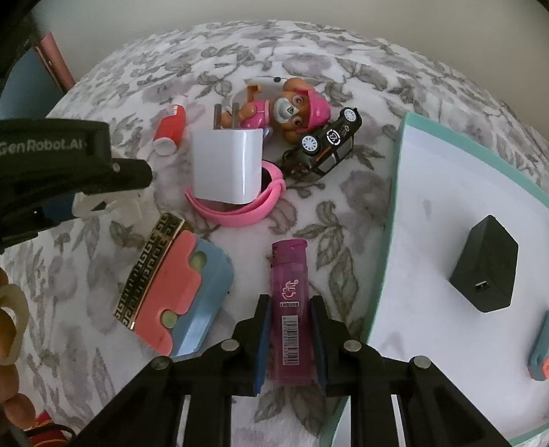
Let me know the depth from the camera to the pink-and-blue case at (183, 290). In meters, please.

0.112 m.

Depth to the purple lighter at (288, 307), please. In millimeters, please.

110 mm.

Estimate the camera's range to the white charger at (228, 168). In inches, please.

4.7 in.

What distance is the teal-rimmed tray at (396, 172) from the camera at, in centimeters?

12.0 cm.

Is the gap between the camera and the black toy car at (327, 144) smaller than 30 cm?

Yes.

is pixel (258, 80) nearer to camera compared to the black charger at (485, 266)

No.

